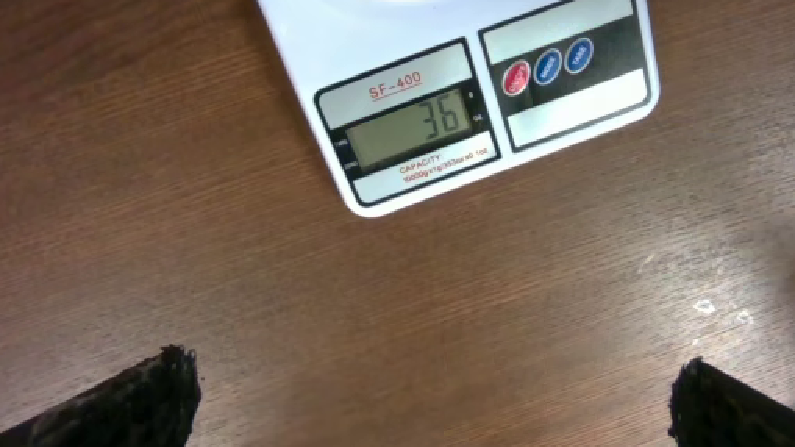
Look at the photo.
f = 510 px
### How much space is there between your fingertips and the white scale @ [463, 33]?
15.6 centimetres.

### From this vantage point, how far off is the display?
22.1 centimetres.

### Need the left-right offset of the display wrt the fingertips.
Left: 0.9 centimetres.

